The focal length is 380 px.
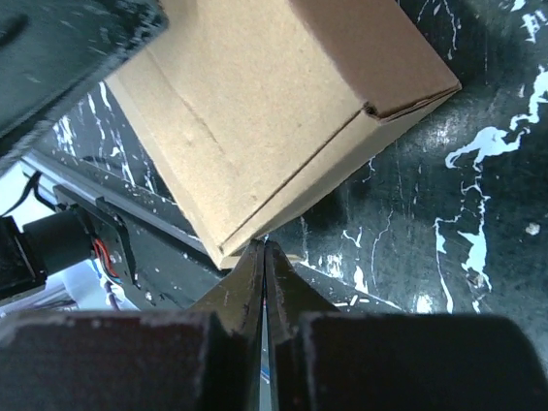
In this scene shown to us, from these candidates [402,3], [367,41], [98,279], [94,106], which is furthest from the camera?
[98,279]

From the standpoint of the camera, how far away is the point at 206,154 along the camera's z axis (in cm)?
13.8

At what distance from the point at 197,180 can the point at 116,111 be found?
187 mm

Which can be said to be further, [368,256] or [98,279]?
[98,279]

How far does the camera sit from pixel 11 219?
0.382 m

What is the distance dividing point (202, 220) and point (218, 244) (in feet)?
0.043

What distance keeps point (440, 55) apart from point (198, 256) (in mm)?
224

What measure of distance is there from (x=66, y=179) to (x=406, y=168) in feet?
1.496

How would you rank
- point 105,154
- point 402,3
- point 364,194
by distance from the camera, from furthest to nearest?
point 105,154
point 364,194
point 402,3

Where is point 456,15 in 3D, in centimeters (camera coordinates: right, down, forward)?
(5.4, -5.6, 11.1)

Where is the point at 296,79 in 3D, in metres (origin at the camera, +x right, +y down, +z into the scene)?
(0.006, -0.032, 0.097)

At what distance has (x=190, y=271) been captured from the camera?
30.1 cm

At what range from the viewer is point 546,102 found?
104 mm

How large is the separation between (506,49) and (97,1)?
11.2 cm

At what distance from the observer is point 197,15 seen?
11.6 centimetres

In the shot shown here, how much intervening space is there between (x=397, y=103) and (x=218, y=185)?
7.1 cm

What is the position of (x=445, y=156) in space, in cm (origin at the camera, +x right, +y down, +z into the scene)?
(5.8, -1.7, 12.9)

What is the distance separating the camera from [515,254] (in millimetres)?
124

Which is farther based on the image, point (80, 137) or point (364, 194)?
point (80, 137)

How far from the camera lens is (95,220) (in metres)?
0.408

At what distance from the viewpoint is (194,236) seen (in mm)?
298

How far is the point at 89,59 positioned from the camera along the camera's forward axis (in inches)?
4.23
